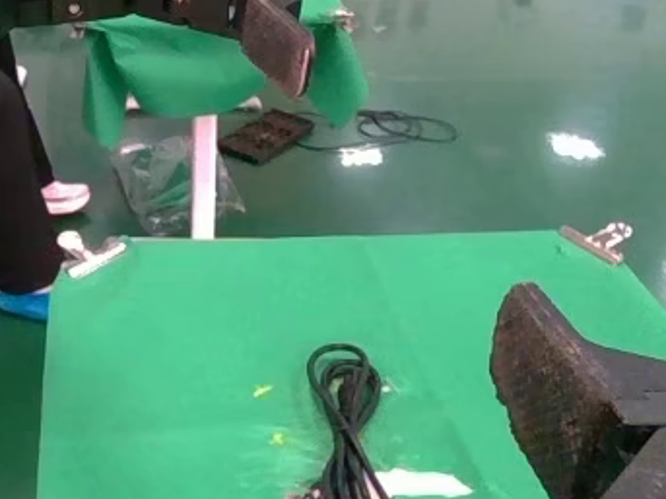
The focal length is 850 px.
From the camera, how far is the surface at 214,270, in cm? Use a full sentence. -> The surface at 214,270 is at a depth of 88.5 centimetres.
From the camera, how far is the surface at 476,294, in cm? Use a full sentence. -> The surface at 476,294 is at a depth of 90.2 centimetres.
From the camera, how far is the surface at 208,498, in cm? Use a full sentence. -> The surface at 208,498 is at a depth of 63.7 centimetres.
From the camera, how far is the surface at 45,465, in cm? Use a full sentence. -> The surface at 45,465 is at a depth of 63.6 centimetres.
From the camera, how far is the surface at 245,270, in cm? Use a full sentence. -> The surface at 245,270 is at a depth of 89.2 centimetres.
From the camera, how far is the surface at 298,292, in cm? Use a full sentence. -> The surface at 298,292 is at a depth of 87.2 centimetres.
